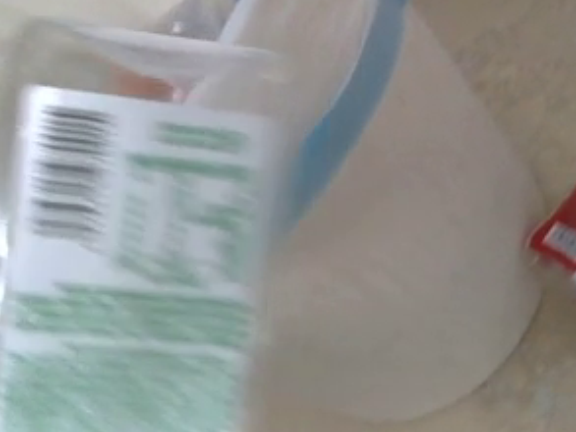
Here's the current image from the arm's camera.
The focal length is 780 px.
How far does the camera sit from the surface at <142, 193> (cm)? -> Looks like 16.3 centimetres.
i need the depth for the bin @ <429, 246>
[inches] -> Roughly 14.8 inches from the viewpoint.
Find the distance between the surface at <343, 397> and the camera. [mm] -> Around 450 millimetres.
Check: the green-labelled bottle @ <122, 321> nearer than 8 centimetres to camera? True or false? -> false
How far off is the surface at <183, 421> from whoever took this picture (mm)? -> 171 millimetres from the camera.
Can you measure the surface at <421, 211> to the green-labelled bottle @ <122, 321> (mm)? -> Close to 219 millimetres.
